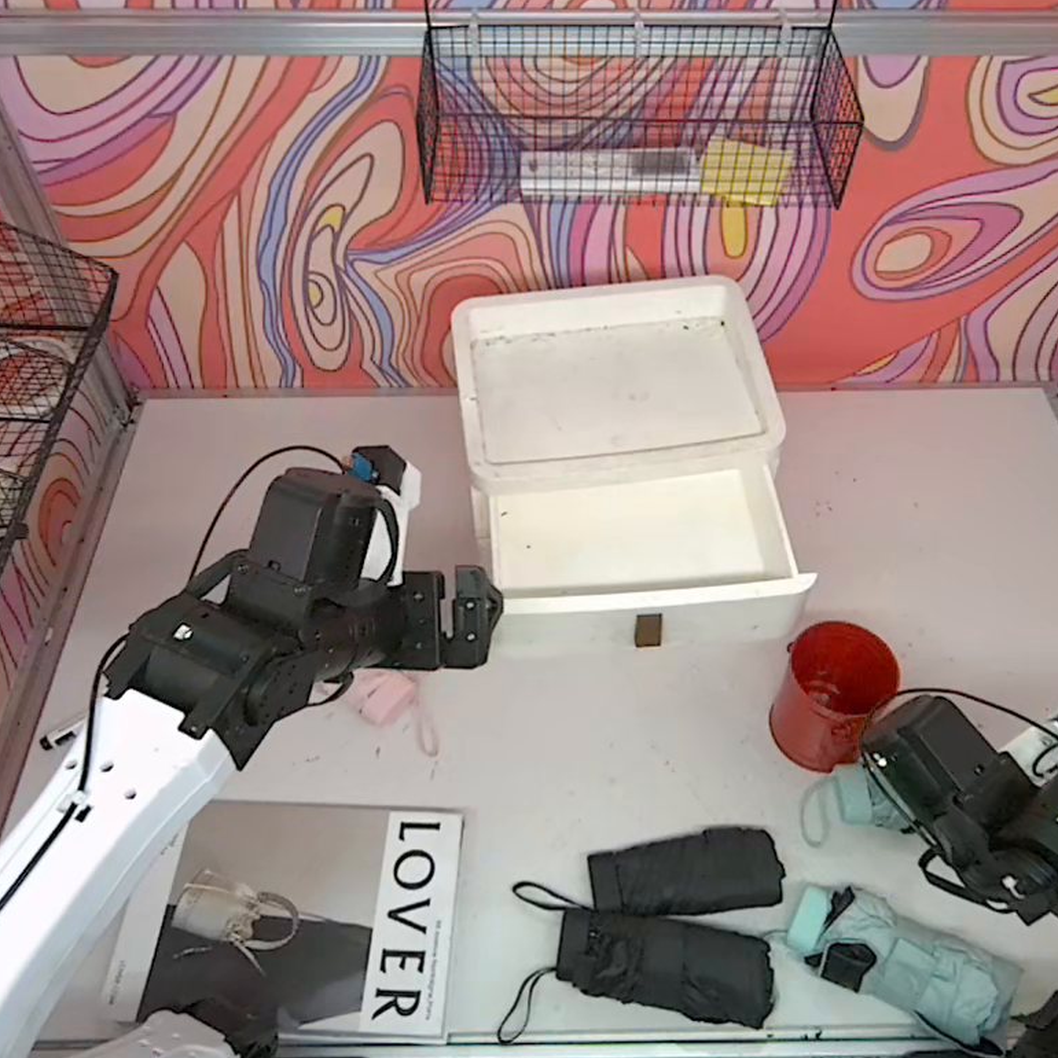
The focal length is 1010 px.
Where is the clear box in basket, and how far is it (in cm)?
(620, 171), 82.8 cm
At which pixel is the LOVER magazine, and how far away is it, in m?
(337, 918), 0.806 m
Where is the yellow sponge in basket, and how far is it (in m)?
(731, 166), 0.926 m
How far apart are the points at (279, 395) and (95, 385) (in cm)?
21.5
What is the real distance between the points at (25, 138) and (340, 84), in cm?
32.1
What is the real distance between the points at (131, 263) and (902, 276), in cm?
87.1
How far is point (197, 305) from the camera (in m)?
1.17
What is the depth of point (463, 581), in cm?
67.1
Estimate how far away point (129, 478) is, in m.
1.17
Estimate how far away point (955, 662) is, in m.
0.99
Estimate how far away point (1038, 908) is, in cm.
55.8
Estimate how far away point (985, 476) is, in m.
1.14
